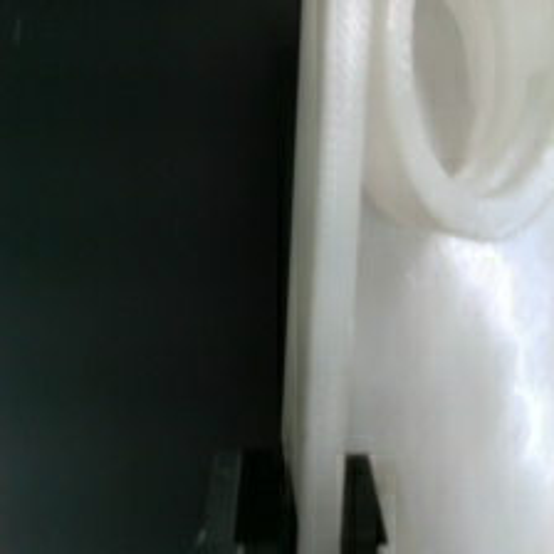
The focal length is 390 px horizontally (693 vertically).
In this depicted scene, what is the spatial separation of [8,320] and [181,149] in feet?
0.211

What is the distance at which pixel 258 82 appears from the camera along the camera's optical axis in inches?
4.60

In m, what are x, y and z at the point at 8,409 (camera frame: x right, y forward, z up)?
(-0.088, 0.127, -0.025)

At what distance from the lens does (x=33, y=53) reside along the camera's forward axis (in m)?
0.120

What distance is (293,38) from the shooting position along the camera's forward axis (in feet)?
0.380

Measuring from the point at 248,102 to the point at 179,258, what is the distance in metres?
0.034

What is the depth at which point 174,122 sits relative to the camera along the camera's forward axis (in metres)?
0.119

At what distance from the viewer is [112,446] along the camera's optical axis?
0.126 metres

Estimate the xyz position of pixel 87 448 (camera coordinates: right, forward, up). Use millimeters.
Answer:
(-62, 126, -32)

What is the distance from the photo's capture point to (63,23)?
11.9 centimetres

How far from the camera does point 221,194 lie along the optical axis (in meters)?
0.119

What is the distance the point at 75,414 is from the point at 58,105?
0.055 metres

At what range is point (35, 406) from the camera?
126mm

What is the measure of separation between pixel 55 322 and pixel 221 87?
0.221 feet

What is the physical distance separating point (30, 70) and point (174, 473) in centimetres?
8.3

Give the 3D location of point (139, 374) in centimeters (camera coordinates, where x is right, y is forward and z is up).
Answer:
(-4.5, 12.4, -1.8)

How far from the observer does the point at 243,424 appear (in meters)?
0.123
